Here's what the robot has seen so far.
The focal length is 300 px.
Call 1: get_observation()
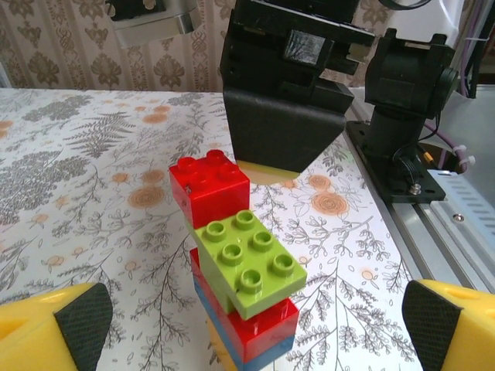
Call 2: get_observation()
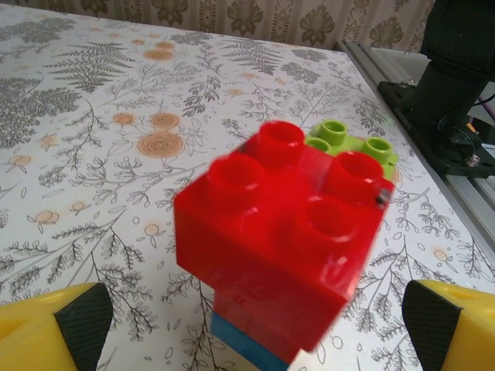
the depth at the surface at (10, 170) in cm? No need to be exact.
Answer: I'd estimate 22 cm.
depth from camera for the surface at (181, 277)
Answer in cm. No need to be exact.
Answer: I'd say 17 cm.
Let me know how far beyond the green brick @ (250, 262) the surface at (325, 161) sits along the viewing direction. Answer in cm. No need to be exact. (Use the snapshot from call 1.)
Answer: Estimated 27 cm.
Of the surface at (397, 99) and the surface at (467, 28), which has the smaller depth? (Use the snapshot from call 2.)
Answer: That would be the surface at (467, 28).
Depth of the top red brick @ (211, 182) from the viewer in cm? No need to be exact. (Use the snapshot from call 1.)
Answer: That's 15 cm.
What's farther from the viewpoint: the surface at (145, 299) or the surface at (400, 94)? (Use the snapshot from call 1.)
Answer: The surface at (400, 94), by depth.
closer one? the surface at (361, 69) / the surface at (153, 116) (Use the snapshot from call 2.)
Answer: The surface at (153, 116) sits closer.
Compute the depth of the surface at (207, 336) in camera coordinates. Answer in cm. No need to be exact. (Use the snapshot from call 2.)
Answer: I'd estimate 15 cm.
